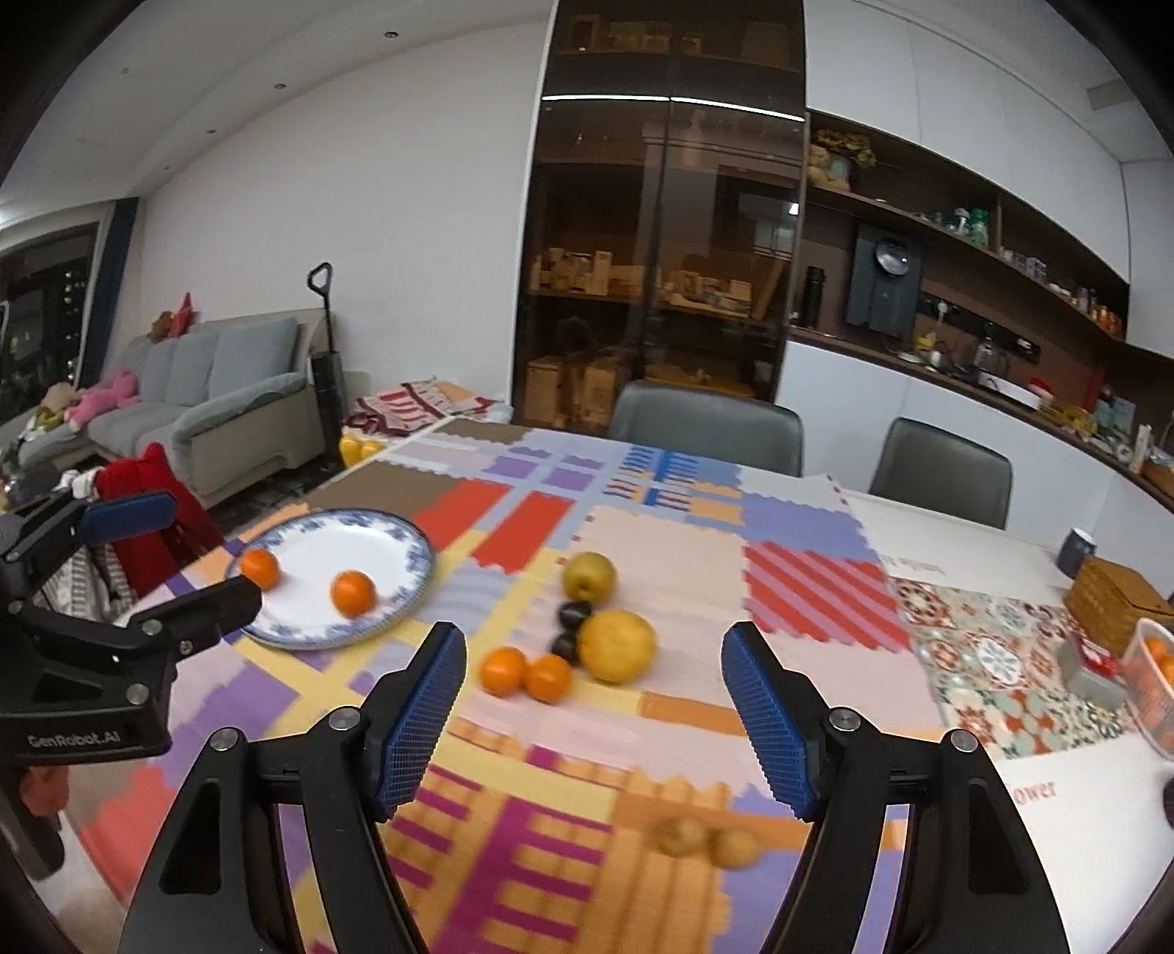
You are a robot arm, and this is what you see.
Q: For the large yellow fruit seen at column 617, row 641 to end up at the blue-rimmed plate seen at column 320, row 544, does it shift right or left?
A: Left
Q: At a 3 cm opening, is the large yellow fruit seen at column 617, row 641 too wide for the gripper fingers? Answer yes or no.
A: Yes
